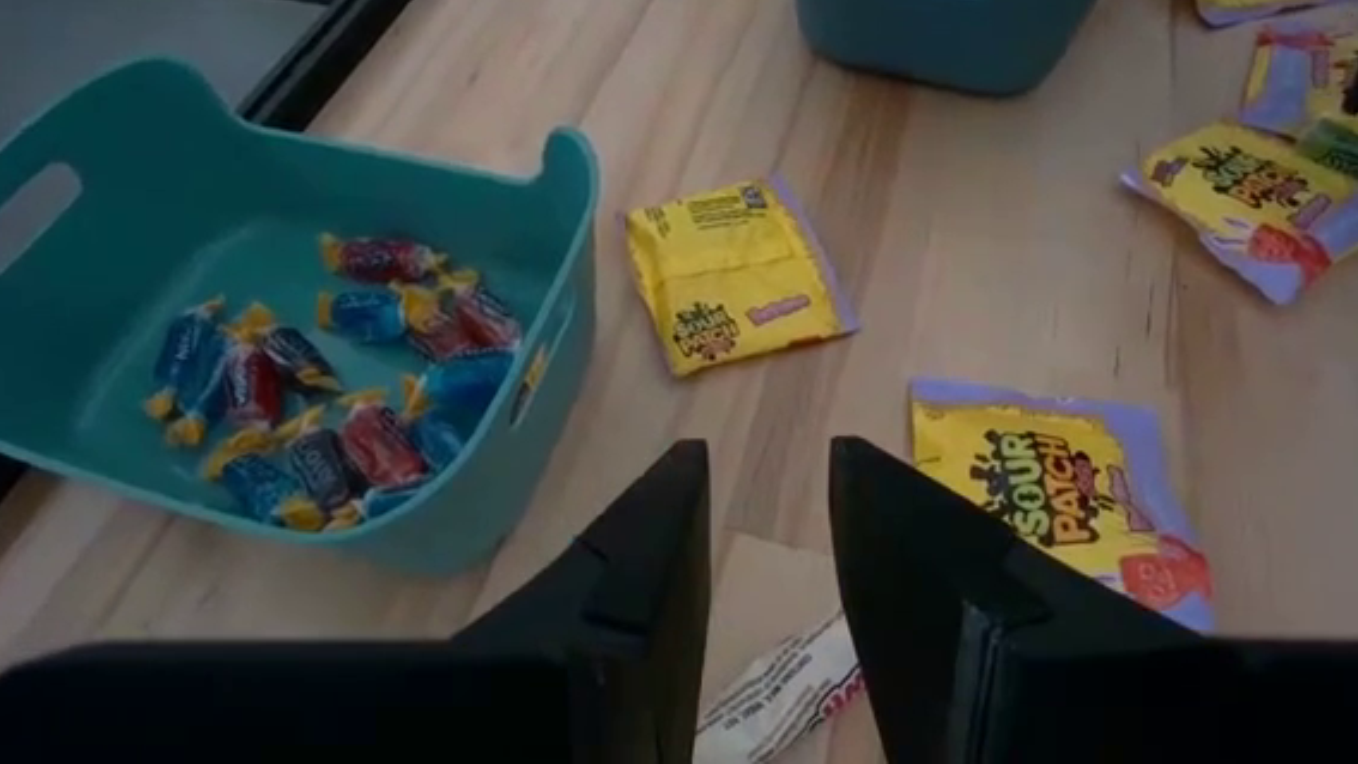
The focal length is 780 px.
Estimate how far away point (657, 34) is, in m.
0.392
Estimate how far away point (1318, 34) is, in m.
0.351
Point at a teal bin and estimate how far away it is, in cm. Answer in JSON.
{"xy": [211, 197], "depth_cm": 31.1}
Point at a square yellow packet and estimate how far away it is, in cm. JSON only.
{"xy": [1052, 463], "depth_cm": 24.0}
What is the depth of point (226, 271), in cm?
31.4
